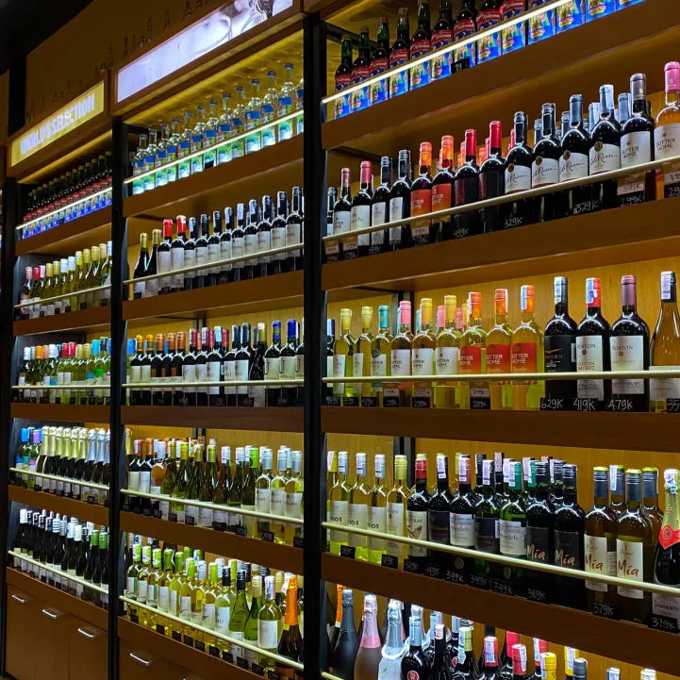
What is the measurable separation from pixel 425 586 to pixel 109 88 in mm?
2733

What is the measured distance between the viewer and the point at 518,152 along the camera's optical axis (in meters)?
2.01

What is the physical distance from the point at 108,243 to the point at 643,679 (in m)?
3.08

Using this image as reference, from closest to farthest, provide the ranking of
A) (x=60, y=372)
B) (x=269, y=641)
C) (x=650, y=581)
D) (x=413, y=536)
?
1. (x=650, y=581)
2. (x=413, y=536)
3. (x=269, y=641)
4. (x=60, y=372)

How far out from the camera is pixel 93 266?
4.10 meters

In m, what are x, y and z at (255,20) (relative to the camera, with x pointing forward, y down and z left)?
(2.70, -1.17, 0.31)

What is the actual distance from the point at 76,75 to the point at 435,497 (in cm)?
408

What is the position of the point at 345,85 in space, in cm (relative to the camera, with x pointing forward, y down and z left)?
(249, -86, -2)

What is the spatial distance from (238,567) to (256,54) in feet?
6.58

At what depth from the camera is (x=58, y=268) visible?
4137 millimetres

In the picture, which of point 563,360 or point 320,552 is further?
point 320,552

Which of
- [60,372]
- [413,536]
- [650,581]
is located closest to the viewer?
[650,581]

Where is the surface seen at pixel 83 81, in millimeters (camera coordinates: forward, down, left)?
(4882, -1698, 1685)

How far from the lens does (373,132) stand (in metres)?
2.30

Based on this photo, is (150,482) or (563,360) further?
(150,482)

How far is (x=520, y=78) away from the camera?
6.29 feet

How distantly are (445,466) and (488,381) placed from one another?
35 centimetres

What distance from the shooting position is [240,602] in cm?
287

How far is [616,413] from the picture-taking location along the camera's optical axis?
1.67 m

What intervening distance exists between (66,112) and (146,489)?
6.68 ft

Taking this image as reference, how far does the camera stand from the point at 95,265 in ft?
13.4

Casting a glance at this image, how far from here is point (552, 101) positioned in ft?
7.03

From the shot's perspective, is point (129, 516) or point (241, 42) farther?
point (129, 516)
